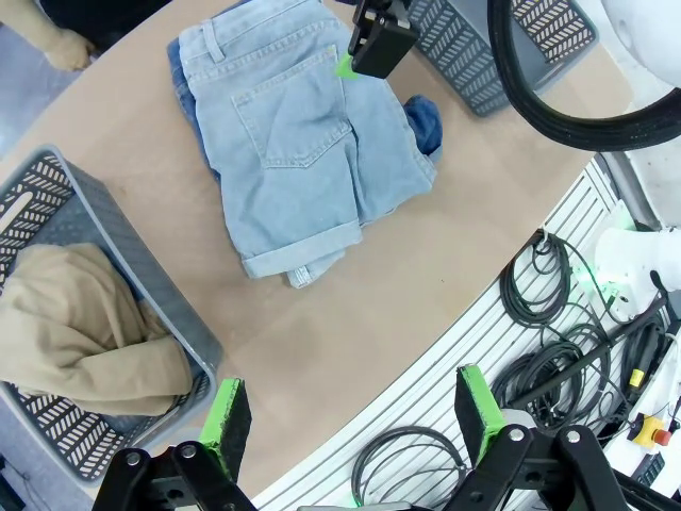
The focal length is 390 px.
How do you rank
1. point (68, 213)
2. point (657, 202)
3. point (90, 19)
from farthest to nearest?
point (657, 202), point (90, 19), point (68, 213)

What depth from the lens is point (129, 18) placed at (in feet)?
1.686

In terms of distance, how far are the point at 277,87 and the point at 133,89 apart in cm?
20.7

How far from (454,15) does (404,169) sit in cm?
19.7

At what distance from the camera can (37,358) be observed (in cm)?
24.4

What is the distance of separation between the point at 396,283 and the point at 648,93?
168.9cm

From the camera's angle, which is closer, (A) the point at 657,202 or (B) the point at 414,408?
(B) the point at 414,408

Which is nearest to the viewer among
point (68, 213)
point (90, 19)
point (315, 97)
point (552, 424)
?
point (315, 97)

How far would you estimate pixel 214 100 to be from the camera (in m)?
0.391

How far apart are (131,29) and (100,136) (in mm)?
291

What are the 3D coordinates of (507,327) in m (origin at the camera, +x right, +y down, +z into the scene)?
(0.310, 0.132, 0.659)

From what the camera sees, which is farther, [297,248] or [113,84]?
[113,84]

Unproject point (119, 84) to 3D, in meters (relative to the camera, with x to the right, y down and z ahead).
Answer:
(-0.292, -0.228, 0.418)

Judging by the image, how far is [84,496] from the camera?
1.156 m

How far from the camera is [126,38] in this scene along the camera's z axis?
0.418 metres

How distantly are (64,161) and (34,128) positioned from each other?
215 mm

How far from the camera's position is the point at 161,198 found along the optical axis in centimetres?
42.9

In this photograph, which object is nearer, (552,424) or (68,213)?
(68,213)

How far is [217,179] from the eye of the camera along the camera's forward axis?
44.0 cm

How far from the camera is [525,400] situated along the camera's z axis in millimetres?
611

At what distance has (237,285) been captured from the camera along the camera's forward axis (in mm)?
445

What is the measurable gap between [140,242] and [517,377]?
2.187 ft

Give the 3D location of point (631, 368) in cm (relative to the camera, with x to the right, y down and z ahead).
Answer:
(70.0, 27.0, 70.2)
